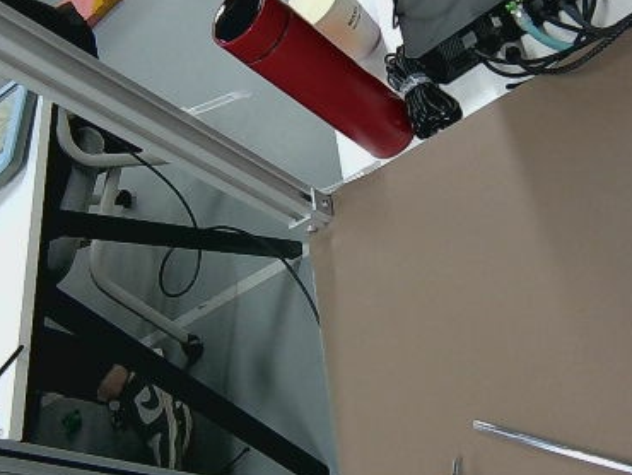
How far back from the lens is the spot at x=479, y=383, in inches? 23.0 in
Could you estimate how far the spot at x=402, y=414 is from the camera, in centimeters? 62.4 cm
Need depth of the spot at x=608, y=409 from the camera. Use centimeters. 50.6 cm
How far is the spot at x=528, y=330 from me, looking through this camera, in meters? 0.567 m
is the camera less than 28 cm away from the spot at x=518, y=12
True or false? false
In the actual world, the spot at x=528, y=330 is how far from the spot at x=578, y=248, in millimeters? 69 mm
